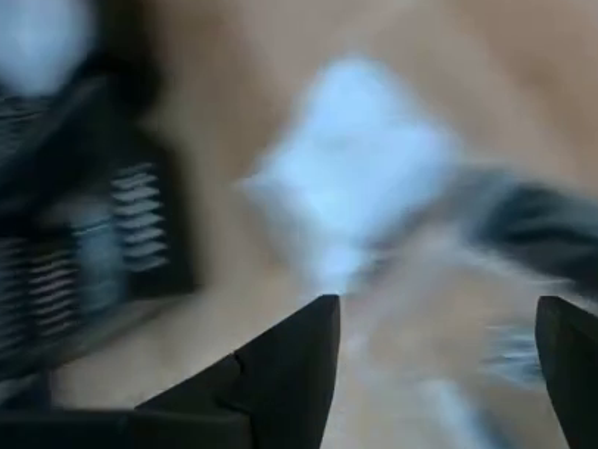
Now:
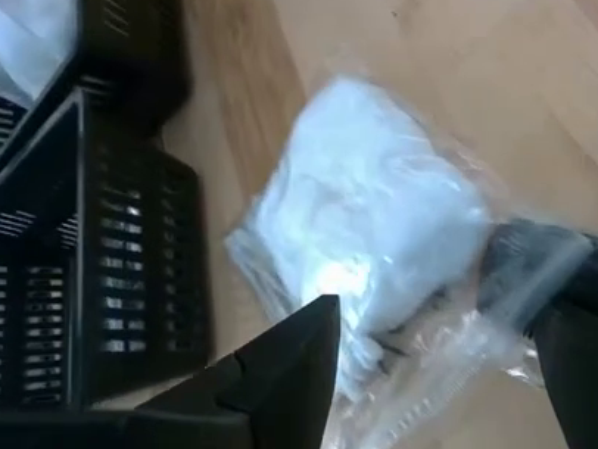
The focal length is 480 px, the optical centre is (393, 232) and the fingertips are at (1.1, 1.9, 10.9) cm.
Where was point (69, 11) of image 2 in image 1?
[83, 22]
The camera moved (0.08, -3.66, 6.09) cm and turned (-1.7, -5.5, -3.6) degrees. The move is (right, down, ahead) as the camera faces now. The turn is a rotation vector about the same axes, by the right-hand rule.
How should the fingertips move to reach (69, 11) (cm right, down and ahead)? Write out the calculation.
Match in image 1: (83, 22)
Lens distortion: small
Corrected for the turn = (83, 22) rotated by (1.7, 5.5, 3.6) degrees = (154, 0)
Disparity in x = 154 − 69 = 85 px
Pixels from centre = 154 − 393 = -239 px
Depth = (focal length × move right − pixels from centre × move ahead) / disparity = (480 × 0.08 − (-239) × 6.09) / 85 = (38.4 − (-1455.51)) / 85 = 1493.91 / 85 = 17.6 cm
Right of the camera ≈ -12.0 cm
Down from the camera ≈ -8.2 cm
From the fingertips = (right, down, depth) − fingertips = (-12.0, -8.2, 17.6) − (1.1, 1.9, 10.9) = (-13.1, -10.1, 6.7) cm
Between the fingers? no
